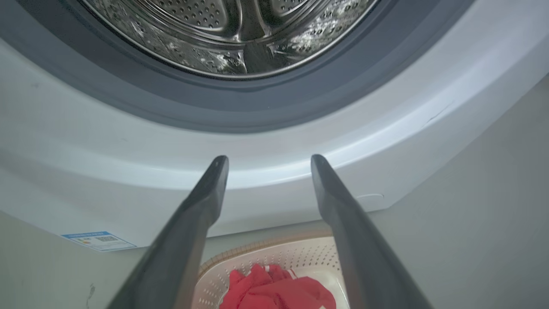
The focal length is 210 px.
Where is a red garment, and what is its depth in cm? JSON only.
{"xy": [266, 290], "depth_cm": 30.2}
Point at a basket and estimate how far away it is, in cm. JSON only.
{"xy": [303, 253], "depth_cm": 36.7}
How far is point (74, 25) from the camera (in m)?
0.154
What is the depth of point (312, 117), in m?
0.225
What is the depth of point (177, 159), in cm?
24.3
